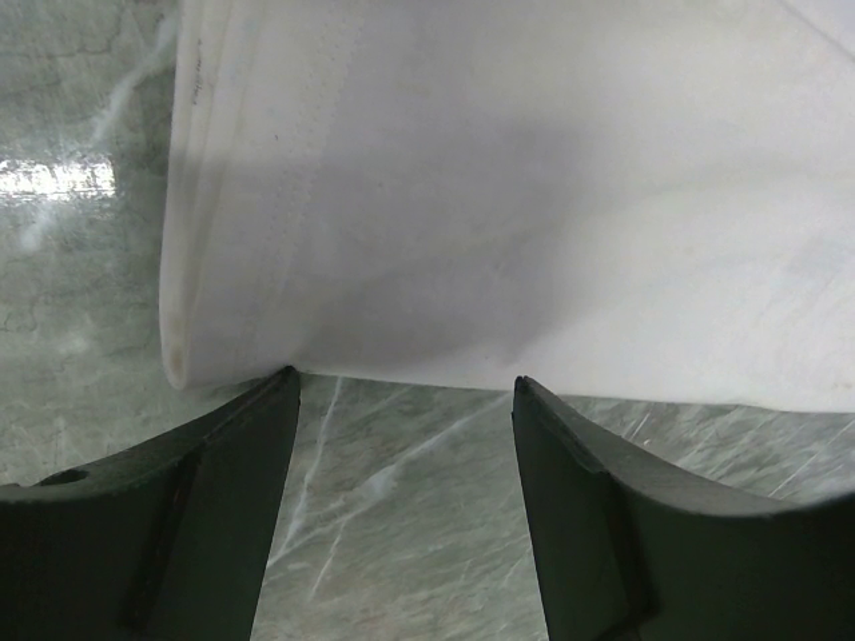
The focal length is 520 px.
Measured sideways from the fingers, the position of the cloth at pixel (592, 196) is 5.1 centimeters right.
Counting only the direction the gripper points, the cloth at pixel (592, 196) is ahead of the jaw tips by 3.6 centimeters.
